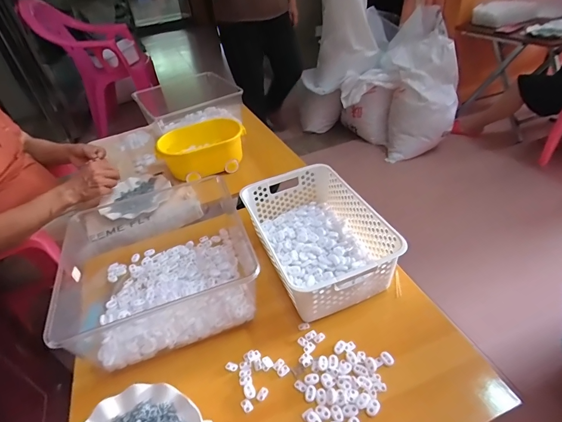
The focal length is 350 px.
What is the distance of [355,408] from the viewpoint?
1.562 feet

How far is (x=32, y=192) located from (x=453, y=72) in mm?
1707

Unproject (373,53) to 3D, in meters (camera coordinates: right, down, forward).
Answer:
(0.486, -0.826, 1.809)

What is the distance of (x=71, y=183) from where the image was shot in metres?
0.836

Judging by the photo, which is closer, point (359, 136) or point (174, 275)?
point (174, 275)

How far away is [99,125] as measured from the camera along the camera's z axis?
7.650 ft

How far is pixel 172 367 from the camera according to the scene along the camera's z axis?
0.546 metres

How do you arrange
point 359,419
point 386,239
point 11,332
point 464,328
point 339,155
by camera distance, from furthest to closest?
1. point 339,155
2. point 464,328
3. point 11,332
4. point 386,239
5. point 359,419

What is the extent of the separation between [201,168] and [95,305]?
442mm

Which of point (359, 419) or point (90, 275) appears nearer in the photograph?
point (359, 419)

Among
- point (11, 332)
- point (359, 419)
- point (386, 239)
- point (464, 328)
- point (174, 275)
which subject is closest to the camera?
point (359, 419)

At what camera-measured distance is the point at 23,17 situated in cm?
200.8

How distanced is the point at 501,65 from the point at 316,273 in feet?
5.952

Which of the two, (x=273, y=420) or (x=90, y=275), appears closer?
(x=273, y=420)

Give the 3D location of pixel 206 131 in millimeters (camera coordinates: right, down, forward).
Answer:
(-216, -230, 1001)

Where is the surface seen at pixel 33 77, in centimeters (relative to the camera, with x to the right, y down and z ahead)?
(-148.4, -80.0, 207.5)

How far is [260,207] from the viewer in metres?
0.758

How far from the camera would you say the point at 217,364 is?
55.1 cm

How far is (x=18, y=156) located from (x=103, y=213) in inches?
13.98

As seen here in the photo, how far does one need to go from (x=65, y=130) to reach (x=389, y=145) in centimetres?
212.8

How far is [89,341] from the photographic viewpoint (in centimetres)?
56.5

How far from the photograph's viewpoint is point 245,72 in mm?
1809

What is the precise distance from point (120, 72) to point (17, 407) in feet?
6.425
